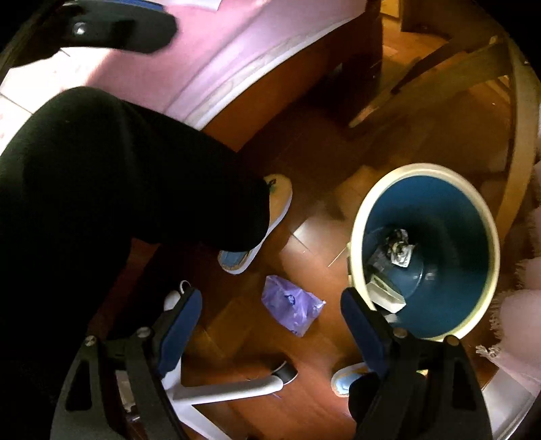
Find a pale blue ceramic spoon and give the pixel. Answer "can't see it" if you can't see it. can't see it
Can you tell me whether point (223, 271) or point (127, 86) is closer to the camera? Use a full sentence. Of the two, point (223, 271) and point (127, 86), the one nearest the camera is point (127, 86).
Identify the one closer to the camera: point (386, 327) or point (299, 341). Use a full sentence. Looking at point (386, 327) and point (299, 341), the camera sits closer to point (386, 327).
